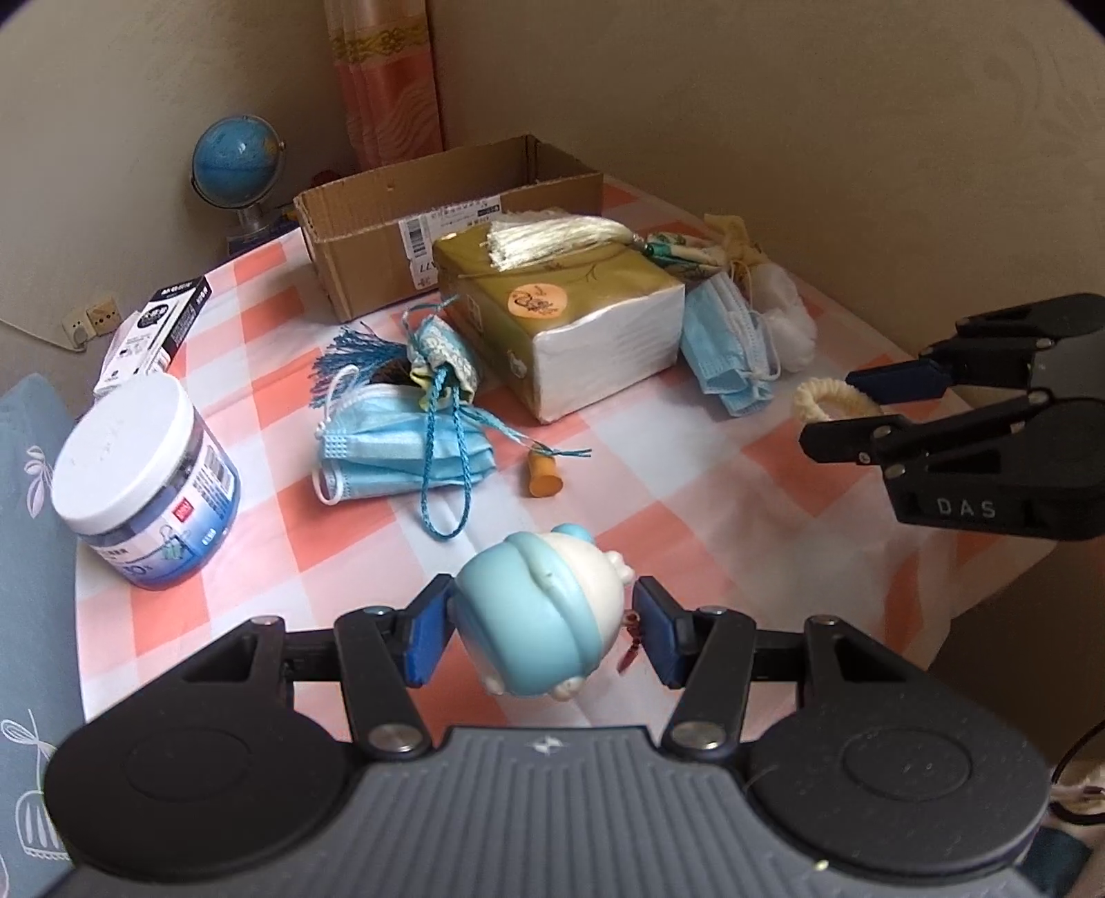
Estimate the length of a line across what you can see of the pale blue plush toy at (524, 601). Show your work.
Actual span ≈ 4.1 cm
Opposite edges: (469, 561), (602, 658)
Span in the image = √((602 - 469)² + (658 - 561)²) = 165 px
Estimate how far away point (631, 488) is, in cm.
24.5
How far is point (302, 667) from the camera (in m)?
0.088
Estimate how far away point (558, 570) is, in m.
0.119
